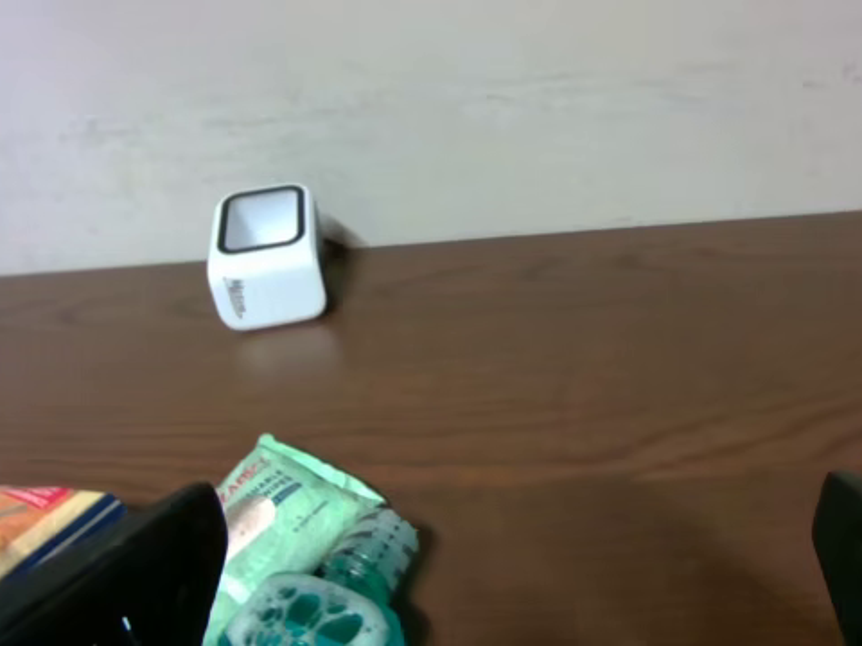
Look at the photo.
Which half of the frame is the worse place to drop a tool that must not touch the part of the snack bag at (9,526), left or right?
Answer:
left
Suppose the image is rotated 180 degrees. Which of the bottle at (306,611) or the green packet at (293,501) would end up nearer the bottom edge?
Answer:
the green packet
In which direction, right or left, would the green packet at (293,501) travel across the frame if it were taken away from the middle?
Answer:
left
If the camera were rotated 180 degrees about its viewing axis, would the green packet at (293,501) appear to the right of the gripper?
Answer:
yes
